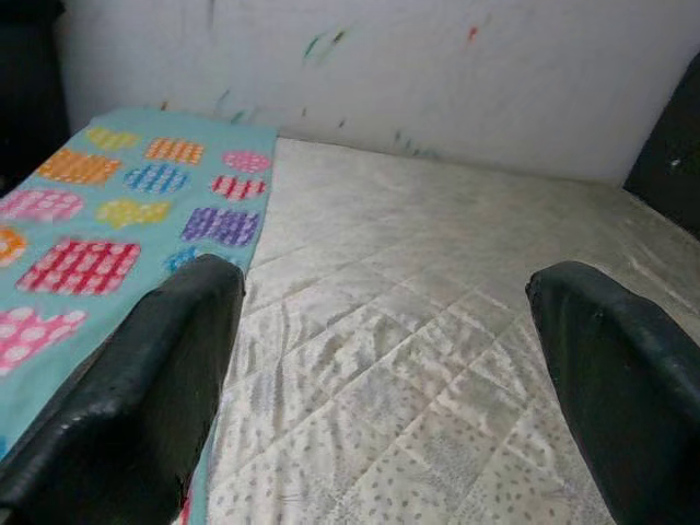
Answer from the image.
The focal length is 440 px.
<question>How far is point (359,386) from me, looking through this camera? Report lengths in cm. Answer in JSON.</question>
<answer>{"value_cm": 59.8}</answer>
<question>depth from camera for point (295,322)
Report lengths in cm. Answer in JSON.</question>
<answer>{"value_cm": 68.3}</answer>
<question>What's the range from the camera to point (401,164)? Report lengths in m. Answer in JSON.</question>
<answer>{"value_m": 1.389}</answer>
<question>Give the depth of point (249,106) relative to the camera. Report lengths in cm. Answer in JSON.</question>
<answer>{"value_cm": 135.3}</answer>
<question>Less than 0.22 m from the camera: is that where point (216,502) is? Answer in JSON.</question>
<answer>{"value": false}</answer>
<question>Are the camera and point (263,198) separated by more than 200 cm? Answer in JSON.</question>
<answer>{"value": false}</answer>
